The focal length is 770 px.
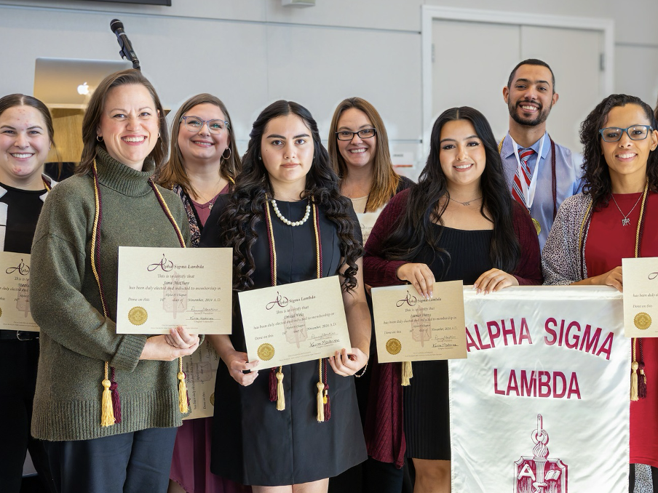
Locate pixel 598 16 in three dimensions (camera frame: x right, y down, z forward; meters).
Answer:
(2.45, -2.09, 6.86)

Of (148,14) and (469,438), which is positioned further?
(148,14)

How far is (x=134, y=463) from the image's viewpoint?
209 cm

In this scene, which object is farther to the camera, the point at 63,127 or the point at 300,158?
the point at 63,127

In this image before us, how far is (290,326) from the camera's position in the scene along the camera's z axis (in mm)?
2106

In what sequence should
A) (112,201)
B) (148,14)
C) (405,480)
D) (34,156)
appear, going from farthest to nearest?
1. (148,14)
2. (405,480)
3. (34,156)
4. (112,201)

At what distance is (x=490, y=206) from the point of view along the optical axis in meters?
2.45

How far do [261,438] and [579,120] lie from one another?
563 centimetres

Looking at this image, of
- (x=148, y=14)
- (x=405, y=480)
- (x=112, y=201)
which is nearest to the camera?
(x=112, y=201)

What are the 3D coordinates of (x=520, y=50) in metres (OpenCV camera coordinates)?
(1.67, -1.71, 6.63)

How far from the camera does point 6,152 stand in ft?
8.30

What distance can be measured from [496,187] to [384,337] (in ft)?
2.04

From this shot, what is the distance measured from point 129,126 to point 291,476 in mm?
1069

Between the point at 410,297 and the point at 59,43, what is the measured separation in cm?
389

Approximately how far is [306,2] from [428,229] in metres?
3.69

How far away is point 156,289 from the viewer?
2.00 meters

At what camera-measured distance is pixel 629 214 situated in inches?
90.3

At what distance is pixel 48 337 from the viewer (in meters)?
2.03

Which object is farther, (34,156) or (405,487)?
(405,487)

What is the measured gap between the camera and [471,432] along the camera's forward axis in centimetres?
232

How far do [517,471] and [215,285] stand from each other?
3.55 feet

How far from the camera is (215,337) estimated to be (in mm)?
2261

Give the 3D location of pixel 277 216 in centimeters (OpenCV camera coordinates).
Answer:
(-15, -9, 225)
